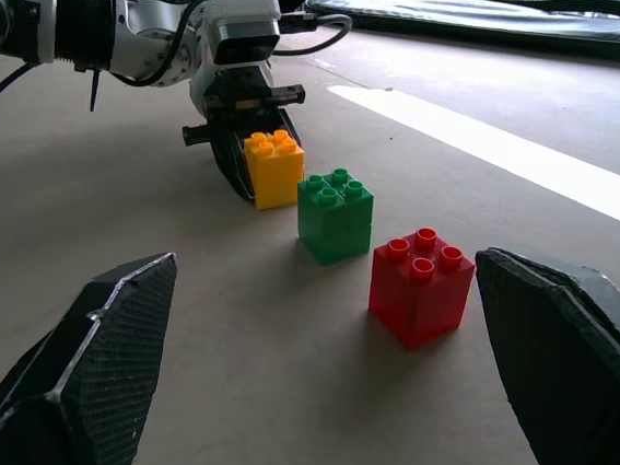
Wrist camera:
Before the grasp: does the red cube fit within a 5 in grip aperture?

yes

